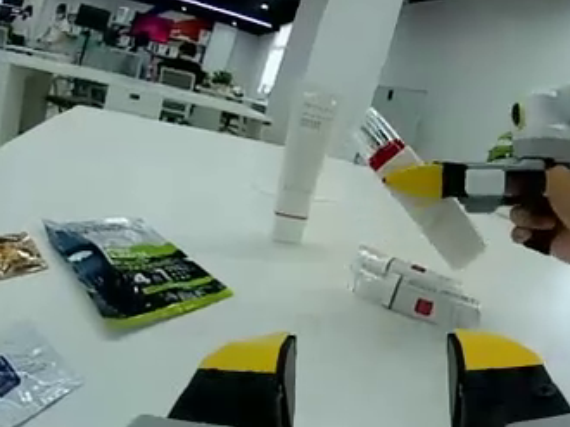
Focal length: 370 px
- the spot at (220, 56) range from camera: 5.034 metres
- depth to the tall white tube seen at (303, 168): 0.402 metres
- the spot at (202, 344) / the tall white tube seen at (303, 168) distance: 0.237 metres
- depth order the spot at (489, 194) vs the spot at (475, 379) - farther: the spot at (489, 194)
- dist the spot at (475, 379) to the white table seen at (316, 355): 0.172 metres
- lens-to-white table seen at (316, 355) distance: 0.237 metres
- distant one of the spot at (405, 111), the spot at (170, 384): the spot at (405, 111)
